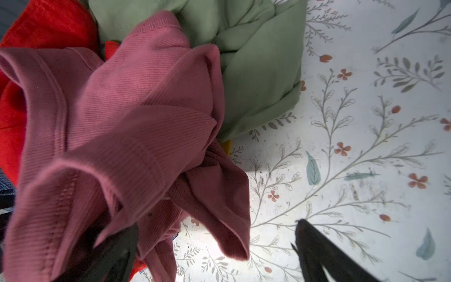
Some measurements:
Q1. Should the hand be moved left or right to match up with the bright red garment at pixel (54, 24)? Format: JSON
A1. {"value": "left"}

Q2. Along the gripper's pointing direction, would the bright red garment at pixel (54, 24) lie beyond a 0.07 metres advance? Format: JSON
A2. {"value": true}

